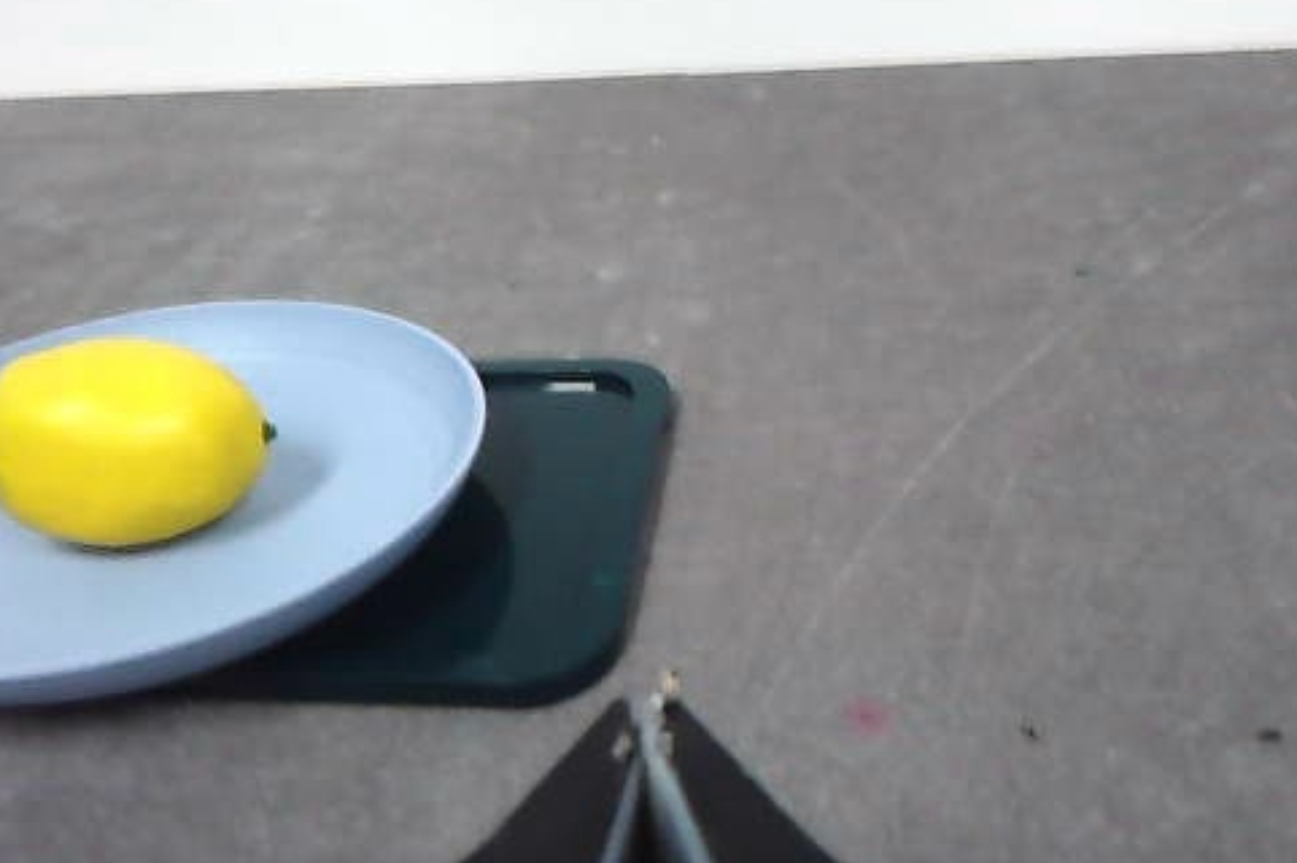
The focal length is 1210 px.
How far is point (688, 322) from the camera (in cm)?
46.4
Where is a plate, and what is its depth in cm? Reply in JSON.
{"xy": [368, 459], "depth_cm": 37.5}
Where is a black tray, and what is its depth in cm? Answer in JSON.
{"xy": [556, 529], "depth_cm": 35.2}
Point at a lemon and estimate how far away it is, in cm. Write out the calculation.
Location: (119, 435)
Edge pixels: (118, 338), (118, 548)
Apparent size = 548 − 338 = 210 px
True size ≈ 5.8 cm
Depth = focal length × true size / apparent size = 1210 × 5.8 / 210 = 33.4 cm
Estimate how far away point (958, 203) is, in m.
0.54
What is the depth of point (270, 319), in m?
0.42
